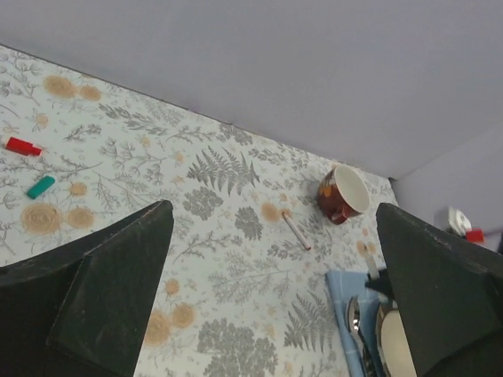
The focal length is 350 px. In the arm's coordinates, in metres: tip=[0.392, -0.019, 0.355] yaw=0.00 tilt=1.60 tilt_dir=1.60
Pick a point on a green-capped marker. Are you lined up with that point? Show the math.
Green-capped marker: pixel (46, 181)
Going straight down, the gripper lands at: (58, 358)
Error right in the image ≈ -0.086 m
Error up in the image ≈ 0.172 m
Image right, in the arm's axes = (cos(yaw), sin(yaw)) = (cos(0.00), sin(0.00)) = (1.000, 0.000)
Image up, in the arm's axes = (-sin(yaw), cos(yaw)) = (0.000, 1.000)
Move = error right * image right + error up * image up = -0.086 * (1.000, 0.000) + 0.172 * (0.000, 1.000) = (-0.086, 0.172) m
Goal = tip + move = (0.392, -0.019) + (-0.086, 0.172) = (0.306, 0.153) m
Distance to move = sqrt((-0.086)^2 + 0.172^2) = 0.192 m
Lined up (within 0.02 m)? 0.192 >= 0.02, so no
